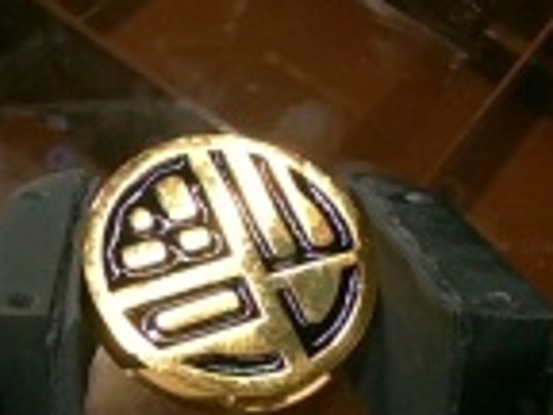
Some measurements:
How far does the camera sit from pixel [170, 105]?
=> Roughly 20.9 cm.
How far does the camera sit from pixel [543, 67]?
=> Roughly 28.3 cm.
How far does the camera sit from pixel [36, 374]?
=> Roughly 6.9 cm.
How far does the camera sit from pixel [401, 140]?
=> Roughly 27.6 cm.
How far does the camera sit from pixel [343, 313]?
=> Roughly 8.4 cm.
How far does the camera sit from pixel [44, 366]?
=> Roughly 6.9 cm.
